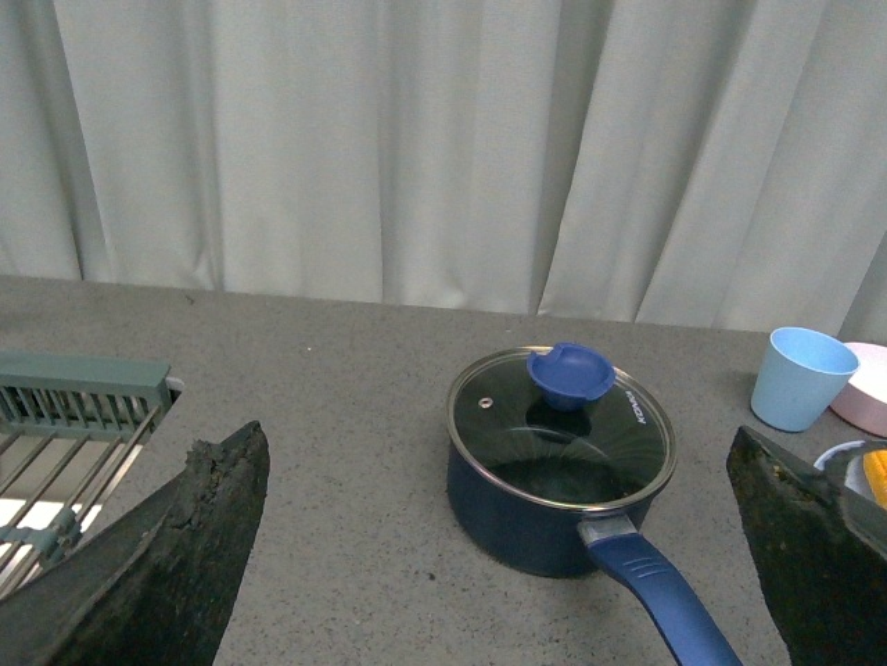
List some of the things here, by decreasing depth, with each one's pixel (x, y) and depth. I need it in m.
dish rack: [71, 428]; 0.591 m
light gray curtain: [699, 163]; 0.584 m
light blue cup: [803, 371]; 0.510 m
yellow object: [875, 464]; 0.479 m
dark blue cooking pot: [550, 505]; 0.344 m

